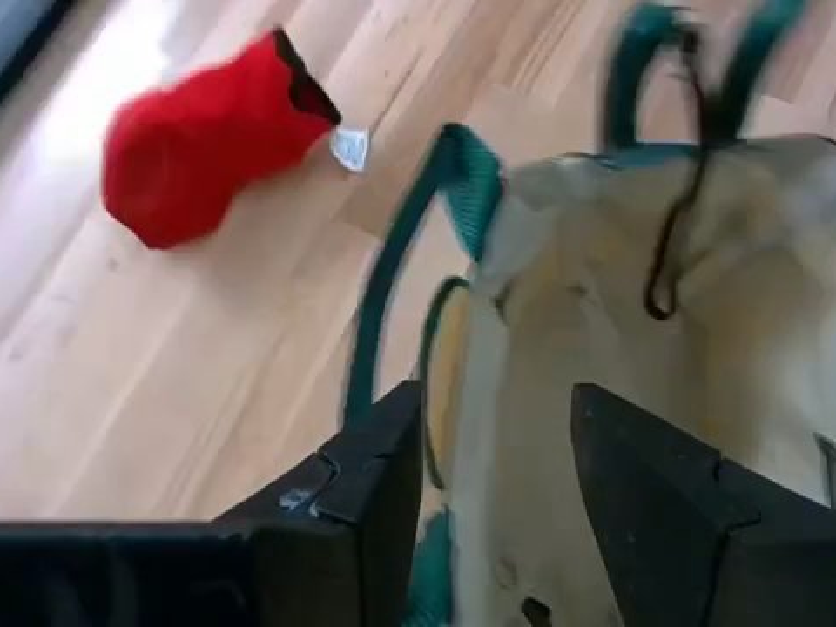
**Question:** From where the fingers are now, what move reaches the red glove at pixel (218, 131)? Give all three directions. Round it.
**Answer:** To get to the red glove at pixel (218, 131): 5 inches left, 2 inches up and 8 inches forward.

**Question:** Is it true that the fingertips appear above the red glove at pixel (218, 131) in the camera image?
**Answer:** No.

